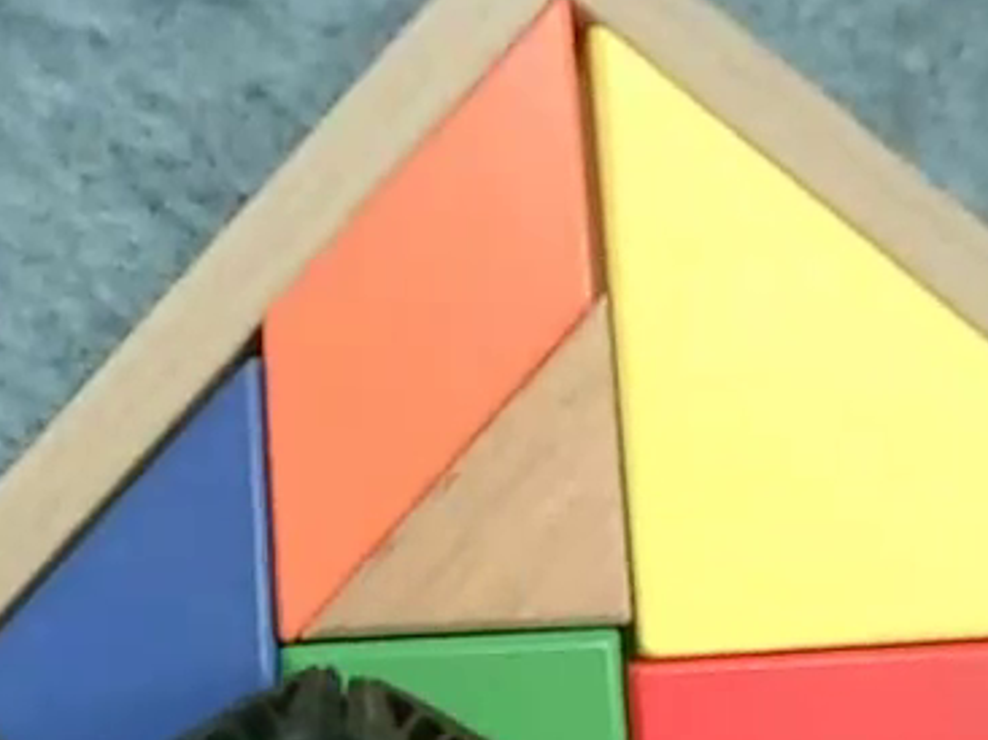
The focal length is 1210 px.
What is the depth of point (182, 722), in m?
0.127
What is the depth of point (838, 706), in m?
0.124
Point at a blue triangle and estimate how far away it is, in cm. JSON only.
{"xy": [136, 627], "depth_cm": 12.8}
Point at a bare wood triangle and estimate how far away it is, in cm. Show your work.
Location: (516, 530)
Edges: (451, 467), (623, 619)
Size in pixels = √((623 - 451)² + (619 - 467)²) = 230 px
Physical size ≈ 2.4 cm
Depth = focal length × physical size / size in pixels = 1210 × 2.4 / 230 = 12.6 cm
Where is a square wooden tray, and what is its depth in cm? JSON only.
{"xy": [419, 47], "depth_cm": 13.4}
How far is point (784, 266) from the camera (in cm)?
12.9
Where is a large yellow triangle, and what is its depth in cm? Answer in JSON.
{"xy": [824, 419], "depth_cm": 12.7}
